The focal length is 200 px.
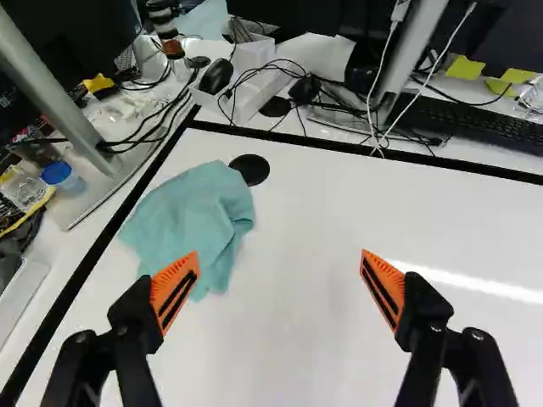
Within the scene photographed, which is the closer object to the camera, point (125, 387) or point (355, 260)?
point (125, 387)

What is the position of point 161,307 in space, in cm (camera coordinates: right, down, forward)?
(-7.3, 5.9, 12.4)

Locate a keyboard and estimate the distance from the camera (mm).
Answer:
(483, 123), 463 mm

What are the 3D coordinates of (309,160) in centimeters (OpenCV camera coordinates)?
(6.6, -11.1, 44.3)

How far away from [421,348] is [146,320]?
0.467ft

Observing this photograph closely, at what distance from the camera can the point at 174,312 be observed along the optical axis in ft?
0.458

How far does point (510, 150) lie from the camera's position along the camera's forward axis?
459 millimetres

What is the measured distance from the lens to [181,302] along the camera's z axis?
0.490 feet

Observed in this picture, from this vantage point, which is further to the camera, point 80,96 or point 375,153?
point 80,96

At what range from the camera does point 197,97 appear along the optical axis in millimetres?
503

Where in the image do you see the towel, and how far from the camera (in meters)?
[194,220], 0.312 meters

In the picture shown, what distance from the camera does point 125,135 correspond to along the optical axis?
21.02 inches

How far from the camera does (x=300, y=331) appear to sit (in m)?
0.281

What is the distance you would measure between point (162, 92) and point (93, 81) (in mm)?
198

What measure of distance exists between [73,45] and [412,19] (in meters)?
0.620

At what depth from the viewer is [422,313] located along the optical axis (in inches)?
4.26

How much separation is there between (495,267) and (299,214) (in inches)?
13.31

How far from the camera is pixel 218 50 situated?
768mm

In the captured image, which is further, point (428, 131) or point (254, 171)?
point (428, 131)
